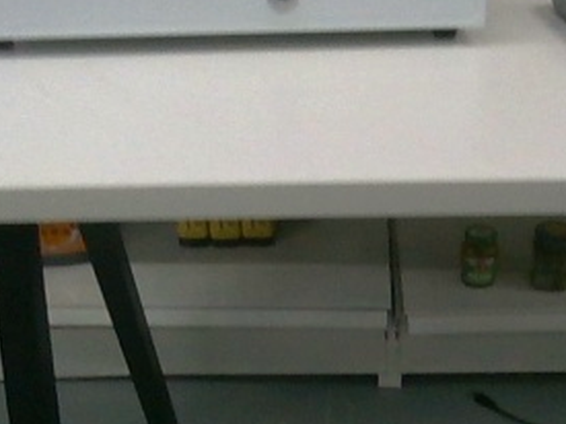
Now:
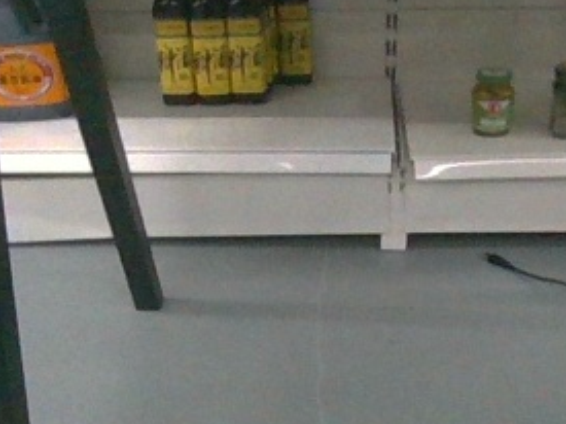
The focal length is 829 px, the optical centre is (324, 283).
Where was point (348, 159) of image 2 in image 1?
[350, 314]
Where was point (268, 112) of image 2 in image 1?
[275, 255]
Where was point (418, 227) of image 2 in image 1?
[412, 368]
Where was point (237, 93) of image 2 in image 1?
[247, 237]
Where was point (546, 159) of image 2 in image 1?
[527, 314]
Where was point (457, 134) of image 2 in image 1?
[447, 282]
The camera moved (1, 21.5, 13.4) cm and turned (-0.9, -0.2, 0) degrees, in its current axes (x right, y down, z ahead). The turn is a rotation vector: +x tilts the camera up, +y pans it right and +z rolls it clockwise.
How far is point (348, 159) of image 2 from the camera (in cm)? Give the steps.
Match in image 1: (350, 314)
Lens distortion: small
Without the rotation = (350, 314) rotated by (0.9, 0.2, 0) degrees = (353, 301)
Shift in y = 301 - 159 = 142 px
Pixels from centre = 301 - 283 = 18 px
Depth = (focal length * move down - pixels from centre * move ahead) / shift = (829 * 21.5 - 18 * 13.4) / 142 = (17823.5 - 241.2) / 142 = 17582.3 / 142 = 123.8 cm
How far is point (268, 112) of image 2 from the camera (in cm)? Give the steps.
Match in image 1: (275, 255)
Lens distortion: small
Without the rotation = (275, 255) rotated by (0.9, 0.2, 0) degrees = (278, 242)
Shift in y = 242 - 112 = 130 px
Pixels from centre = 242 - 283 = -41 px
Depth = (focal length * move down - pixels from centre * move ahead) / shift = (829 * 21.5 - (-41) * 13.4) / 130 = (17823.5 - (-549.4)) / 130 = 18372.9 / 130 = 141.3 cm
